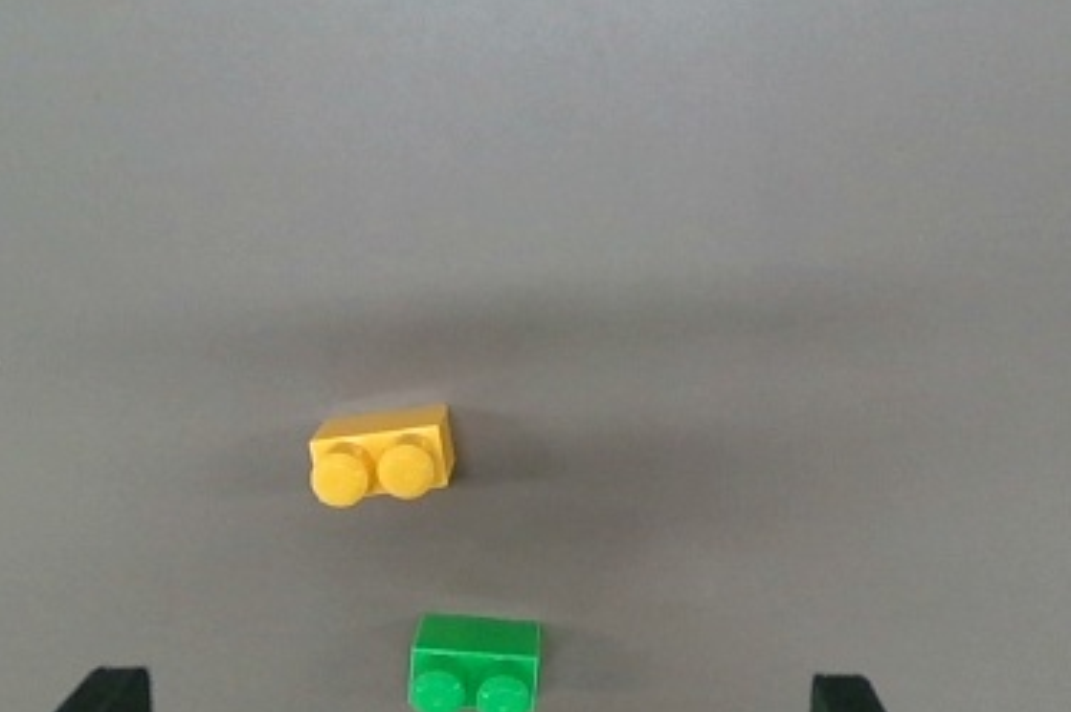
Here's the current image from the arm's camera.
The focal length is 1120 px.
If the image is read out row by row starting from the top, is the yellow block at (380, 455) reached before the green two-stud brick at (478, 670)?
yes
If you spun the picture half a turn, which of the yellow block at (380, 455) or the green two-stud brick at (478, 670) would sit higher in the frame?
the green two-stud brick
